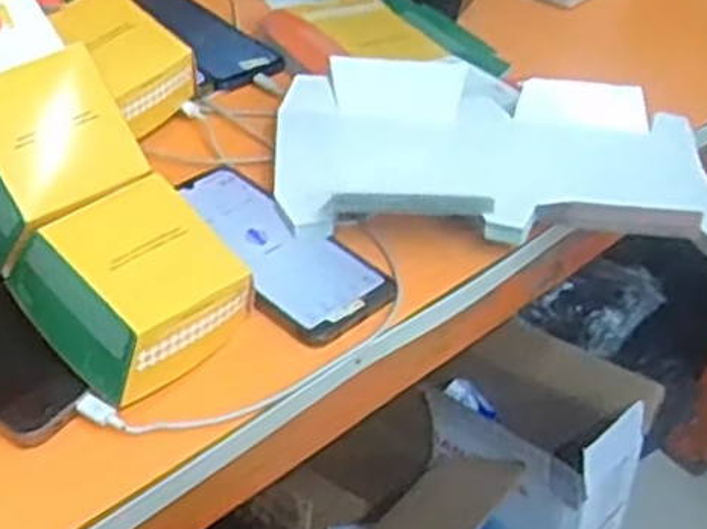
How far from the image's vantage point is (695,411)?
1.529 meters

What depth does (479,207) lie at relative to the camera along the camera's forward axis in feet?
2.112

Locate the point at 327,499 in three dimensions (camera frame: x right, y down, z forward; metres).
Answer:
(-0.035, 0.308, 1.268)

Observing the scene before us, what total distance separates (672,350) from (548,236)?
90.9cm

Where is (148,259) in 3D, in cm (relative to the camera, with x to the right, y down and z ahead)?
(-11.4, -0.3, 53.0)

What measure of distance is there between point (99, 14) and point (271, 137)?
15.6 cm

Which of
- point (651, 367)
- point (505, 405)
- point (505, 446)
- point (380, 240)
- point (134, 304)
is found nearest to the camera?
point (134, 304)

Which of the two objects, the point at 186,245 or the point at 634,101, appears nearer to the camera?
the point at 186,245

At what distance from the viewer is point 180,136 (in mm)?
715

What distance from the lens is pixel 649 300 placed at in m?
1.442

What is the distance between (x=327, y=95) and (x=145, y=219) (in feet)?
0.786

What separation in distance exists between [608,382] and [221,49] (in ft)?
2.018

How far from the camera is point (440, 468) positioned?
111.7 cm

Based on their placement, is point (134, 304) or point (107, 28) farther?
point (107, 28)

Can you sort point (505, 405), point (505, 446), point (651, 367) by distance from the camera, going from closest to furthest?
point (505, 446) < point (505, 405) < point (651, 367)

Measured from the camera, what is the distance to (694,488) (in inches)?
62.04

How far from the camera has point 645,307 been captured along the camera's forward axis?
1.448 metres

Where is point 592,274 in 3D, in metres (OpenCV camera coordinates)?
(0.350, 0.014, 1.448)

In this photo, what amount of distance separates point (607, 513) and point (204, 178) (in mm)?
659

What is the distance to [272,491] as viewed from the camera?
94.6cm

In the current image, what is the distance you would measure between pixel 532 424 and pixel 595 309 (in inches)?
12.22

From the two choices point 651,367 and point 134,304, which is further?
point 651,367

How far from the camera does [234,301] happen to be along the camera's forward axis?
21.87 inches
